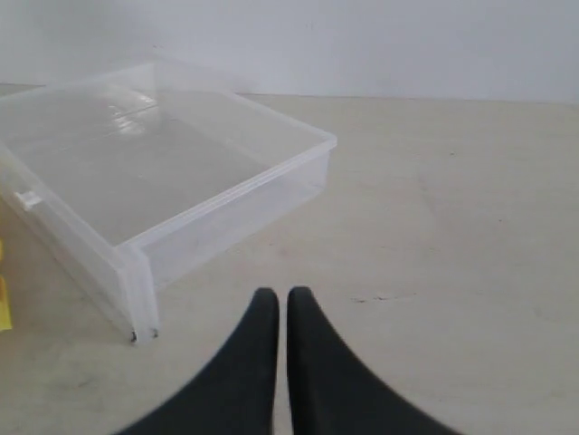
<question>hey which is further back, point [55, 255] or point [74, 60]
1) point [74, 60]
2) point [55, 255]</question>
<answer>1</answer>
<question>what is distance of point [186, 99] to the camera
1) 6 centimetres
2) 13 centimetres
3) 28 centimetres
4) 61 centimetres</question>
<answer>4</answer>
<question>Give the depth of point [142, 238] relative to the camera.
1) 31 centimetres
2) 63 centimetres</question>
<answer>1</answer>
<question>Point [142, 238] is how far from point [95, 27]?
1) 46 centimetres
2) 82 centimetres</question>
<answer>1</answer>
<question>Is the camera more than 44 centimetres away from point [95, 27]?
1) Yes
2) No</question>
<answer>1</answer>
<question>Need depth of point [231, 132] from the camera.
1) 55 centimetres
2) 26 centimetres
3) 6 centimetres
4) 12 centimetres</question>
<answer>1</answer>
